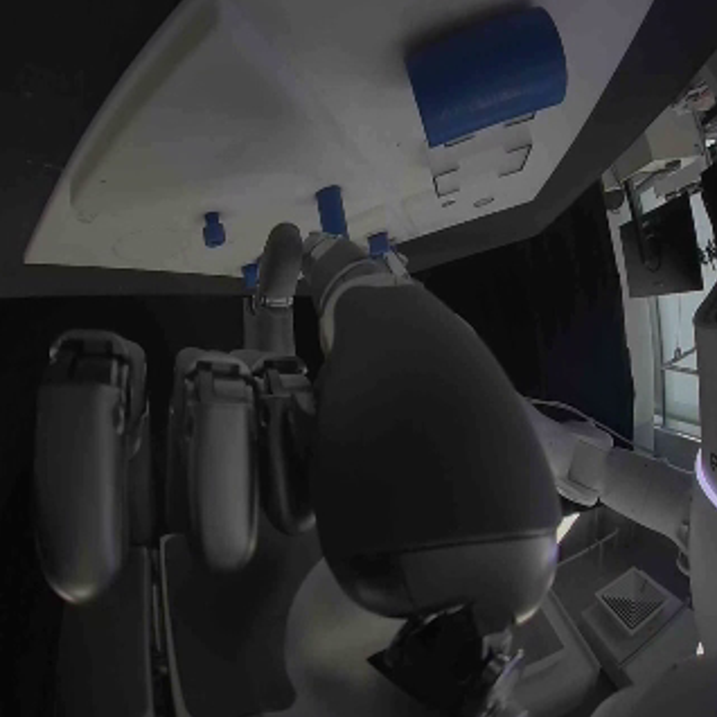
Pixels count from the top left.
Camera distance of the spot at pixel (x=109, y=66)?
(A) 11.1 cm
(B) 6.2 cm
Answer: (B)
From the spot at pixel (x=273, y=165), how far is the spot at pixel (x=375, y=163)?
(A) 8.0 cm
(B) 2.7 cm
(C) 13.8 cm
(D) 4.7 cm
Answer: (A)
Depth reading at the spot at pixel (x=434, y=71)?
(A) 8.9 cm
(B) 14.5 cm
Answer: (A)
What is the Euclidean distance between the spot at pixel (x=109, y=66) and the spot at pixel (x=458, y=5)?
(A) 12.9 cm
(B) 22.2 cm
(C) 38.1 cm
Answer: (A)
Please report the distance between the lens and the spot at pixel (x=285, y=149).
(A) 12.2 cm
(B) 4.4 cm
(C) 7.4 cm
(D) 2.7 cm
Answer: (A)
